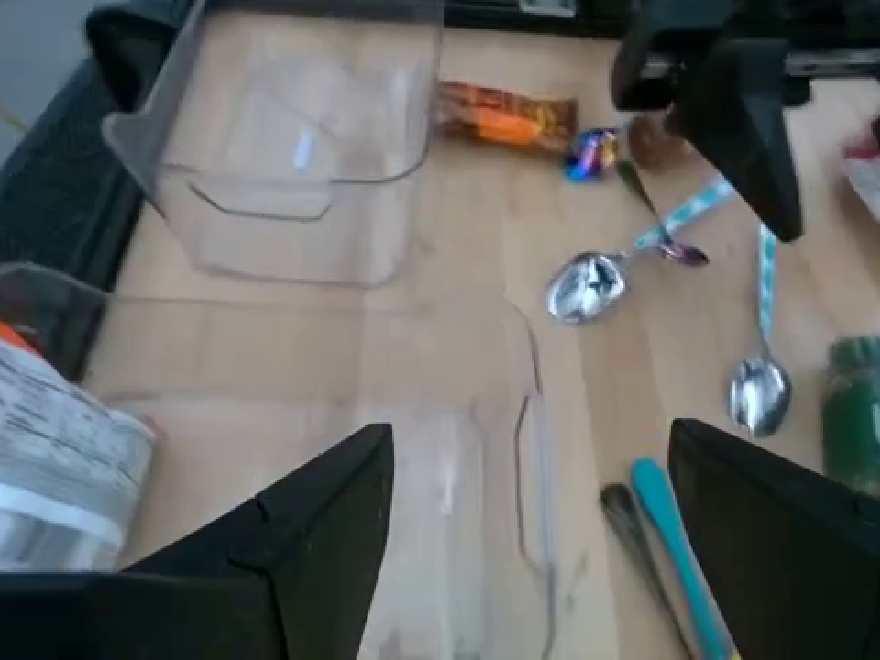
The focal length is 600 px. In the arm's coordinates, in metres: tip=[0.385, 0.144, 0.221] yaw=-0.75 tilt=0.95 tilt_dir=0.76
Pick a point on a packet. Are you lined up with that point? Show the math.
Packet: at (13, 461)
Where the gripper would land if it went straight down: (457, 629)
Error right in the image ≈ -0.178 m
Error up in the image ≈ 0.042 m
Image right, in the arm's axes = (cos(yaw), sin(yaw)) = (cos(-0.75), sin(-0.75)) = (0.732, -0.682)
Image up, in the arm's axes = (-sin(yaw), cos(yaw)) = (0.682, 0.732)
Move = error right * image right + error up * image up = -0.178 * (0.732, -0.682) + 0.042 * (0.682, 0.732) = (-0.102, 0.152) m
Target = tip + move = (0.385, 0.144) + (-0.102, 0.152) = (0.283, 0.296) m
Distance to move = sqrt((-0.102)^2 + 0.152^2) = 0.183 m
Lined up (within 0.02 m)? 0.183 >= 0.02, so no
